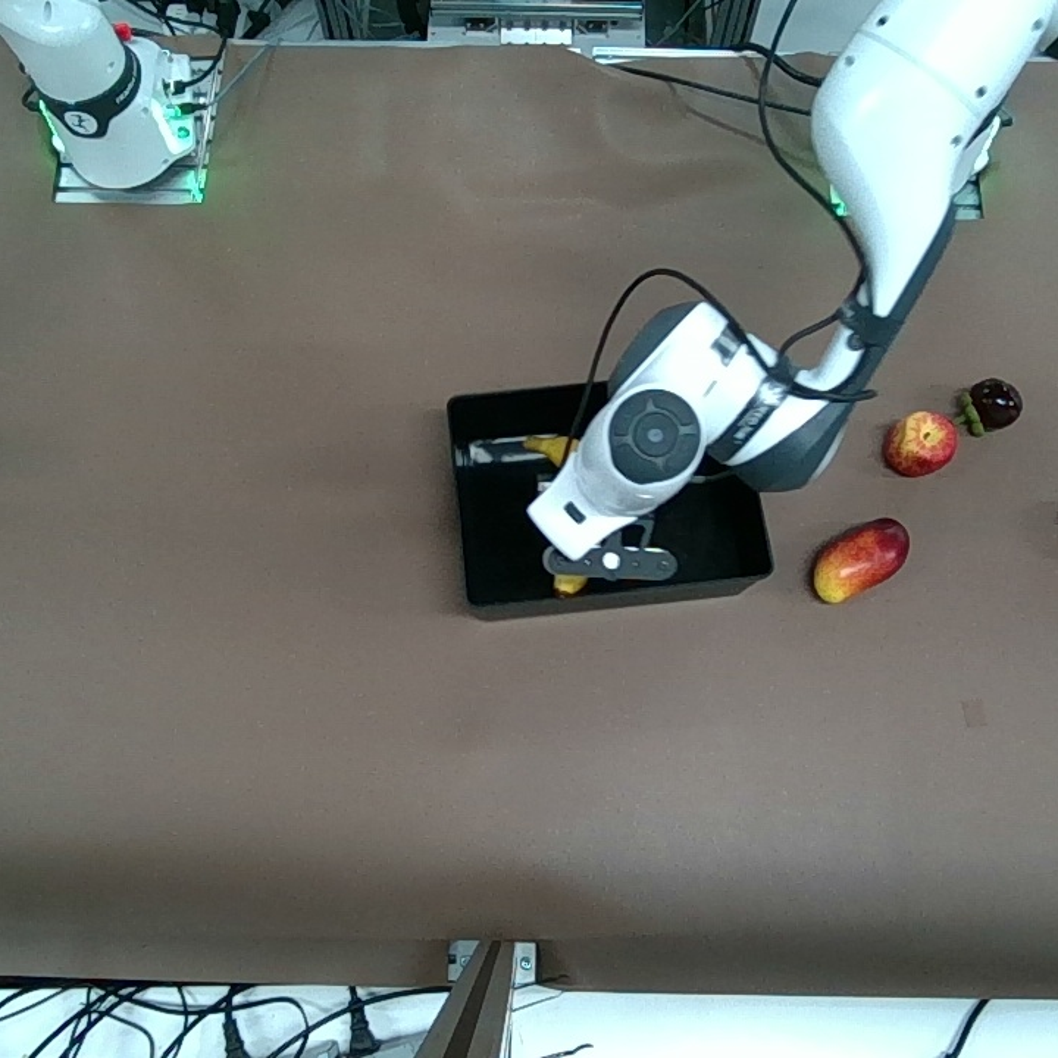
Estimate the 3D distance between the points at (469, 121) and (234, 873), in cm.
97.7
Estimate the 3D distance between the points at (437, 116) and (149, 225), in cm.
40.6
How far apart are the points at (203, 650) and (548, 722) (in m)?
0.391
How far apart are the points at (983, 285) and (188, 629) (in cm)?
105.7
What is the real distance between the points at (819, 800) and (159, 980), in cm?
70.2
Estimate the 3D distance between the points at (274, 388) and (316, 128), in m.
0.394
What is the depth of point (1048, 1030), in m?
0.953
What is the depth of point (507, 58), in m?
1.319
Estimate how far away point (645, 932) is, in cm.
96.9
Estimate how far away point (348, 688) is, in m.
1.053
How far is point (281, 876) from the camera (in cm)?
99.1
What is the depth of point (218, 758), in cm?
102.7
